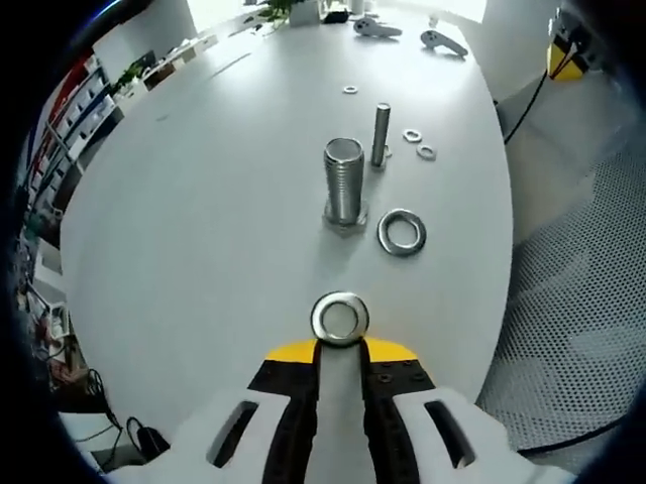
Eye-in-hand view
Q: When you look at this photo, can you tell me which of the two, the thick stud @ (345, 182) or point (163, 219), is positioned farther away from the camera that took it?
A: It would be point (163, 219).
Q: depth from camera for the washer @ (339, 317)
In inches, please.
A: About 5 inches.
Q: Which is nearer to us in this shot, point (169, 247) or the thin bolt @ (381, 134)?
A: It's the thin bolt @ (381, 134).
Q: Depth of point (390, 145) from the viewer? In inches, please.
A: Its depth is about 7 inches.
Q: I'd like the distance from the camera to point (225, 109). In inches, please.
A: It's roughly 9 inches from the lens.
